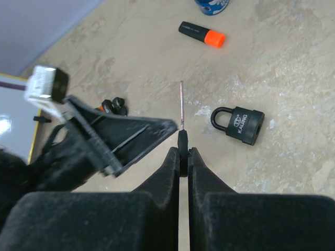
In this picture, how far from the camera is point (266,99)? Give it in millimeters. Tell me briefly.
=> Relative to the camera, point (266,99) sits at a depth of 374 mm.
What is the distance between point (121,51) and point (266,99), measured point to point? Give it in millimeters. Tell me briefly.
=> Point (266,99) lies at a distance from point (121,51) of about 363 mm.
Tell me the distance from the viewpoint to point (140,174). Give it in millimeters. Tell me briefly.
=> Looking through the camera, point (140,174) is about 479 mm away.
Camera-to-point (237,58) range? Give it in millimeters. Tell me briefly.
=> From the viewpoint of this photo, point (237,58) is 412 mm away.
